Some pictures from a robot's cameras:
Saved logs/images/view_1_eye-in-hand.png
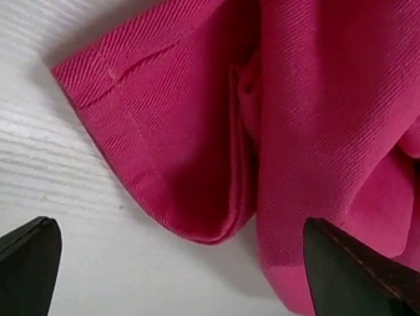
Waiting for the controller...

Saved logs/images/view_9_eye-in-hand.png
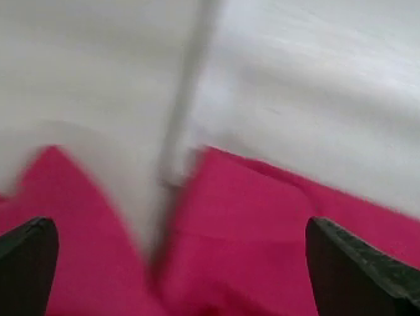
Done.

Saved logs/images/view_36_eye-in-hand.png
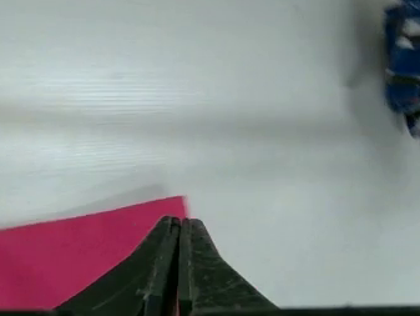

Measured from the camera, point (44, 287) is 37.6 cm away.
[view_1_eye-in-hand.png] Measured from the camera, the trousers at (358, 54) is 17.7 cm away.
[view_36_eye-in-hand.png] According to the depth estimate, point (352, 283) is 55.7 cm from the camera.
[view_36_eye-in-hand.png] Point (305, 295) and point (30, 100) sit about 33.9 cm from each other.
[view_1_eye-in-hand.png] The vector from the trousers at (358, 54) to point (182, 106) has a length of 6.9 cm.
